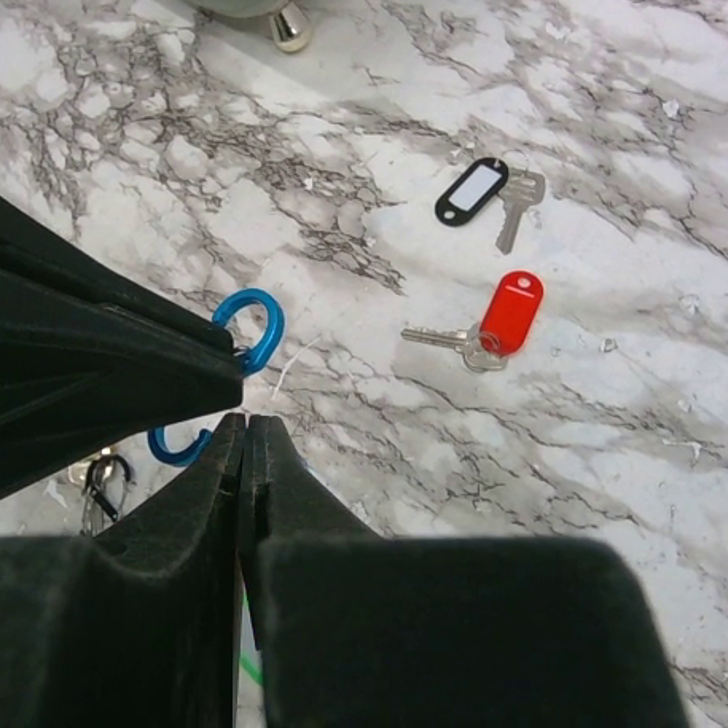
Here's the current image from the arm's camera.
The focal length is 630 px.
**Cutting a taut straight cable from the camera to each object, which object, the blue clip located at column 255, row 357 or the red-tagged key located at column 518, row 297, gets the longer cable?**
the red-tagged key

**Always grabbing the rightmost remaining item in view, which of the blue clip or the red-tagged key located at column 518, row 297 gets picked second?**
the blue clip

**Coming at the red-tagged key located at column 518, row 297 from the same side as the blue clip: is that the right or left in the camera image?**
left

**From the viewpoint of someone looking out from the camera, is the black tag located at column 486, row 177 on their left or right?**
right

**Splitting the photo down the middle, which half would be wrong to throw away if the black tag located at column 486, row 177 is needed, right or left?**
right

